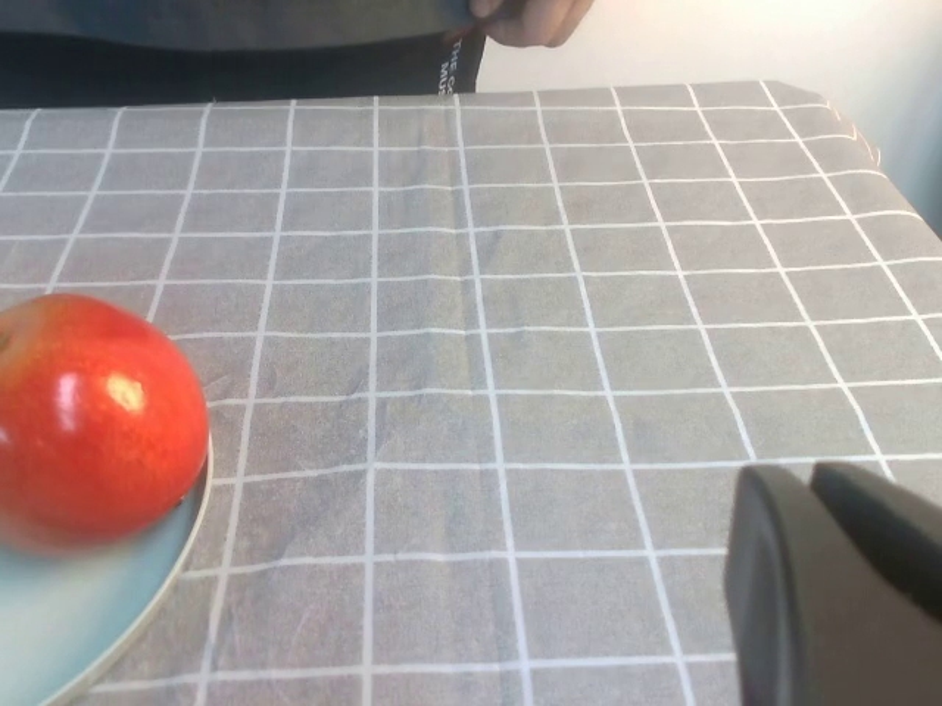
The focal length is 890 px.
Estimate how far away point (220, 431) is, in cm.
34.7
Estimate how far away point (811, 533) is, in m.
0.094
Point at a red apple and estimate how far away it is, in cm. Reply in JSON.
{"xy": [103, 405], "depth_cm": 26.2}
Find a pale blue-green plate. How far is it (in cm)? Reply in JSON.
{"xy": [74, 611], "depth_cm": 28.5}
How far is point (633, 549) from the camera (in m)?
0.312
